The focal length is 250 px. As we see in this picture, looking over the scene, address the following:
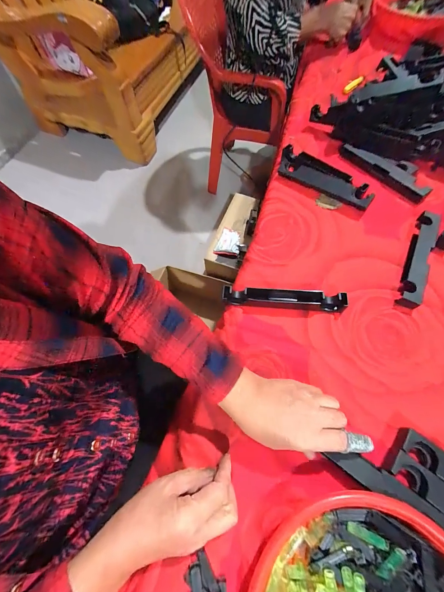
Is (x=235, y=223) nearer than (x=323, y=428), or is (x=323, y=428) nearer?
(x=323, y=428)

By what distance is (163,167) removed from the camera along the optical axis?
1.340 m

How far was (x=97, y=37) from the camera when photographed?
83.8cm

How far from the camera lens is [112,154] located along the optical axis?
4.320 feet

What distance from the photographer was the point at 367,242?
491 mm

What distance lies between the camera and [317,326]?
41.6 centimetres

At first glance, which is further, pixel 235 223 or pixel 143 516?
pixel 235 223

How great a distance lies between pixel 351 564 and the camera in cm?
27.0

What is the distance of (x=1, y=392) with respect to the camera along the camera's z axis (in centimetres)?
18.5

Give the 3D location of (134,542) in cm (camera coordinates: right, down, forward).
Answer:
(-8.2, 23.0, 24.4)

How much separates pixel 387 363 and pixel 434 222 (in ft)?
0.947

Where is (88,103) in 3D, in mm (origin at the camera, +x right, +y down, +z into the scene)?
(-583, -841, 1086)

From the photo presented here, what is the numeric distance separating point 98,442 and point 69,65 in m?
1.384

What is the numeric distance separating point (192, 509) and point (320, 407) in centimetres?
17.0

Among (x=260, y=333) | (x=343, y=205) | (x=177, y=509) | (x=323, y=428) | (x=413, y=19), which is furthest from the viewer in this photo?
(x=413, y=19)

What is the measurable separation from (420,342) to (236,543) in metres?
0.371

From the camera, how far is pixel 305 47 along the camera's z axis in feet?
2.597

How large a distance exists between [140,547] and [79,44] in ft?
4.600

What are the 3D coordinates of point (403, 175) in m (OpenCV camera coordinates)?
(0.386, -0.257, 0.532)

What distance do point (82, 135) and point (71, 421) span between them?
1548 mm

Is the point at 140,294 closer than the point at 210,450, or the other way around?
the point at 140,294

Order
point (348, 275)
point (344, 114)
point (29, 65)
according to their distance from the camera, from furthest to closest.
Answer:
1. point (29, 65)
2. point (344, 114)
3. point (348, 275)

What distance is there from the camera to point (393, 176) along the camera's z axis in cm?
53.6
